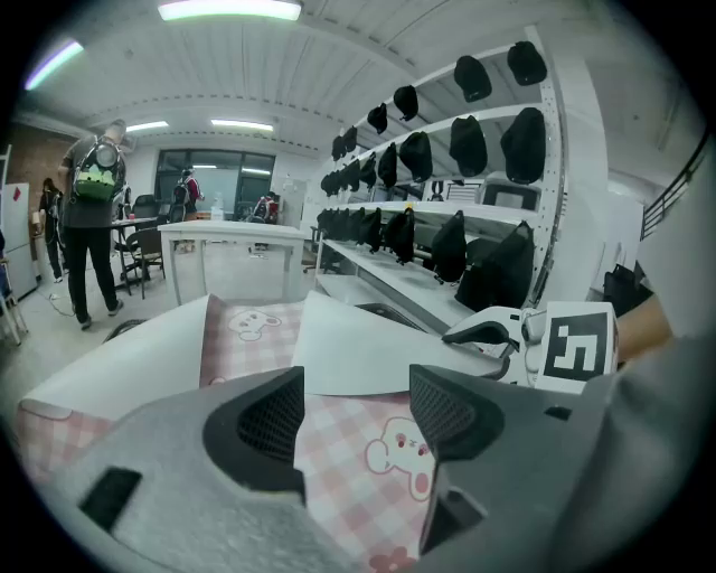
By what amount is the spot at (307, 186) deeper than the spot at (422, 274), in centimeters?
295.3
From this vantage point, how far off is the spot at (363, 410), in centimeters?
17.5
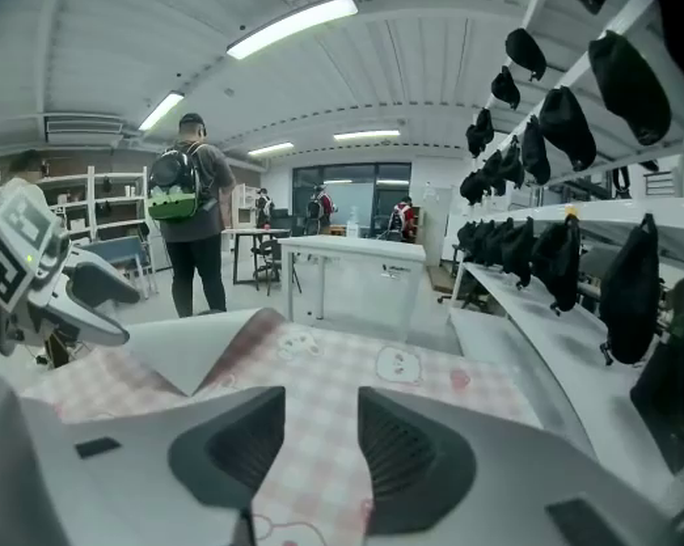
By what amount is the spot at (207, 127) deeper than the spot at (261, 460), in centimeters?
291.6
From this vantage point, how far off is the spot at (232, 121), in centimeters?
294.8
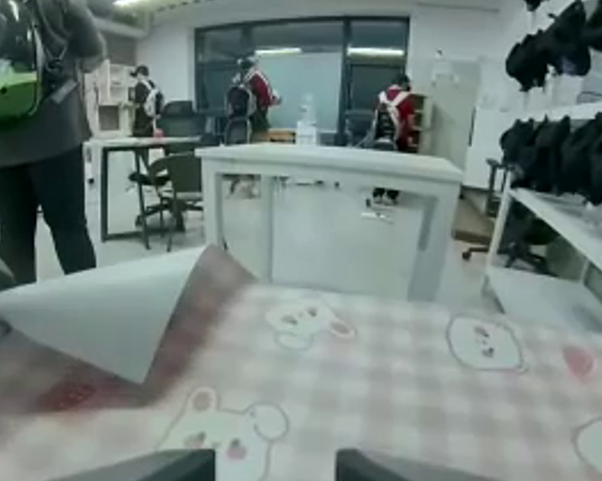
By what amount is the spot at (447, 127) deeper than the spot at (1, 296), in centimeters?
406.4
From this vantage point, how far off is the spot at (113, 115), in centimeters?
507.5
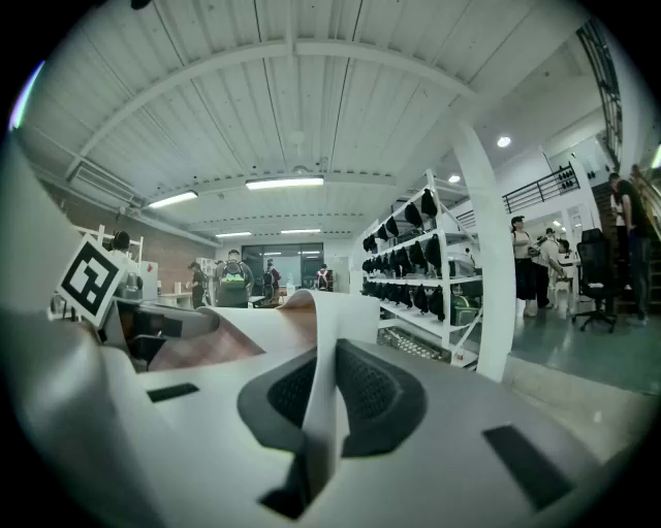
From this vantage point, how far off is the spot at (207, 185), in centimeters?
213.2
